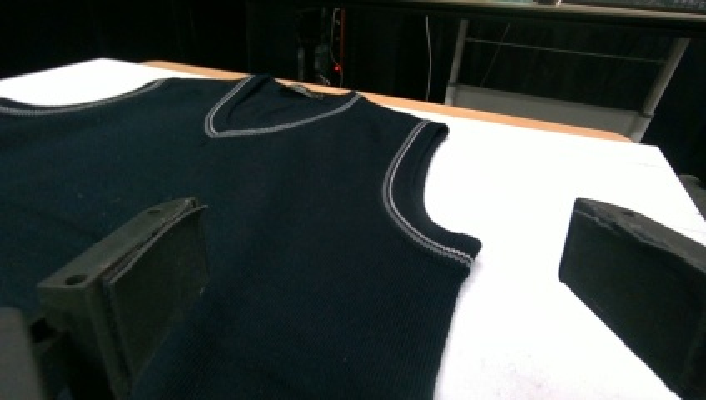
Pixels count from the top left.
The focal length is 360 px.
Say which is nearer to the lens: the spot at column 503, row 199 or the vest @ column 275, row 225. vest @ column 275, row 225
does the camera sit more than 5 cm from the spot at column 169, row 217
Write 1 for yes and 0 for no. 1
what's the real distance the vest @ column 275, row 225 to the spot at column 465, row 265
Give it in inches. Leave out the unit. 4.6
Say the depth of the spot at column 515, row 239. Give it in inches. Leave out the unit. 9.3
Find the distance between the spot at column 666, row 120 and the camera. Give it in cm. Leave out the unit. 146.0
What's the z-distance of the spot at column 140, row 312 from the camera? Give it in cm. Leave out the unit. 6.6
